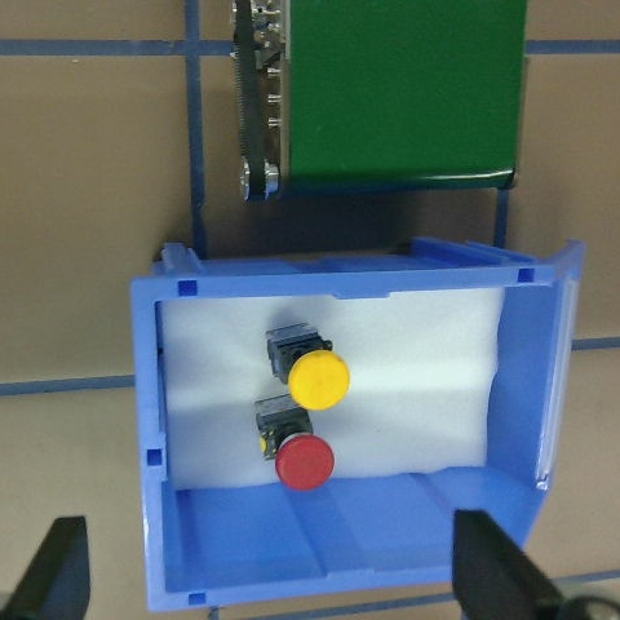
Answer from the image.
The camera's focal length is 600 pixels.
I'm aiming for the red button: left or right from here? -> Right
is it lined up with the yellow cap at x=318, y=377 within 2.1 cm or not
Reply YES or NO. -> NO
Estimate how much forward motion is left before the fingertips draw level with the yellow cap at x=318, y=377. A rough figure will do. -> About 22 cm
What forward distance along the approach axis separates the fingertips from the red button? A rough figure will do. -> About 24 cm
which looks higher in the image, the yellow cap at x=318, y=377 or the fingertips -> The yellow cap at x=318, y=377
